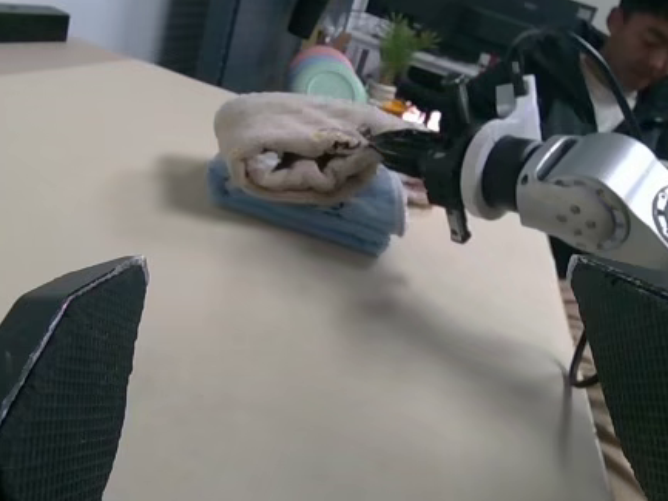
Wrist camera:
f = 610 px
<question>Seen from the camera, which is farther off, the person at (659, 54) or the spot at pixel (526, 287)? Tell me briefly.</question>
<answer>I think the person at (659, 54).</answer>
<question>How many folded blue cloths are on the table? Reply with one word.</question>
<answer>One</answer>
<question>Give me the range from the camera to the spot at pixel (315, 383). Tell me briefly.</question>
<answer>Roughly 30.6 cm.</answer>
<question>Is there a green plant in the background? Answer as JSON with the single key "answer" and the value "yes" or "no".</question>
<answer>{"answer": "yes"}</answer>
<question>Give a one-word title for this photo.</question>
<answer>Towels</answer>
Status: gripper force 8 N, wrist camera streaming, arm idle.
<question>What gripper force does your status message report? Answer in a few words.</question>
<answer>8 N</answer>
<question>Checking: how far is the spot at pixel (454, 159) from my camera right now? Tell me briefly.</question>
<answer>The depth is 38.4 cm.</answer>
